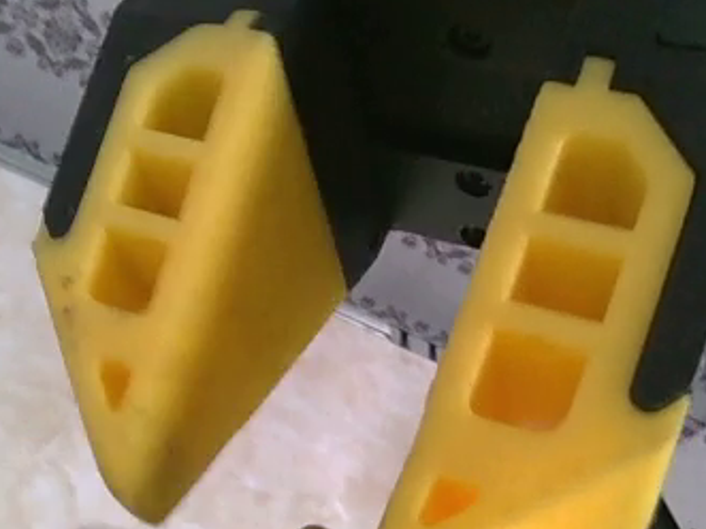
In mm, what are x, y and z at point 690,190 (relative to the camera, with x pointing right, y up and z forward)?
(36, 8, 90)

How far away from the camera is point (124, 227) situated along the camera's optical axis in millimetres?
110

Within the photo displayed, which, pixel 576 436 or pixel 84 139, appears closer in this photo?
pixel 576 436

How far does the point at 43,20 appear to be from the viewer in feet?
2.169

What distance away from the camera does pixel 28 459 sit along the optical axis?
45.5 centimetres

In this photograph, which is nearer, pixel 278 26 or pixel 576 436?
pixel 576 436

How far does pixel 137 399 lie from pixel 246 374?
2.3 cm

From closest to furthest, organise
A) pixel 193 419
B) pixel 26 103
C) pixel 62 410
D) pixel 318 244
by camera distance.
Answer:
pixel 193 419, pixel 318 244, pixel 62 410, pixel 26 103

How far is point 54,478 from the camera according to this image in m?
0.453

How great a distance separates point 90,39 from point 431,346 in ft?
1.269

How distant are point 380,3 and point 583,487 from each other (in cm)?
7.9

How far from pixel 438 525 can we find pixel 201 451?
41 millimetres

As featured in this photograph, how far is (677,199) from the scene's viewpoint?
9.0 cm

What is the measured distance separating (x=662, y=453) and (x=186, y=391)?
0.058 meters

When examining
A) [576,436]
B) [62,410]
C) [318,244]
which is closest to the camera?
[576,436]

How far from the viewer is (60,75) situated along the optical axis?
0.685 m

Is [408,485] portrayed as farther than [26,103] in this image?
No

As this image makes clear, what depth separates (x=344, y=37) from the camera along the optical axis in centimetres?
13.3

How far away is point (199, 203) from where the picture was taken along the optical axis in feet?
0.356

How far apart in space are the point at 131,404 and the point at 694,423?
86.1 cm

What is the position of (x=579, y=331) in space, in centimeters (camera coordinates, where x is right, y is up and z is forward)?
(2.4, -0.7, 8.9)

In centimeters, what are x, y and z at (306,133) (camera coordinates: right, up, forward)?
(-0.7, 1.9, 12.5)

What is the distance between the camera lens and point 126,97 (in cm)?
11.6
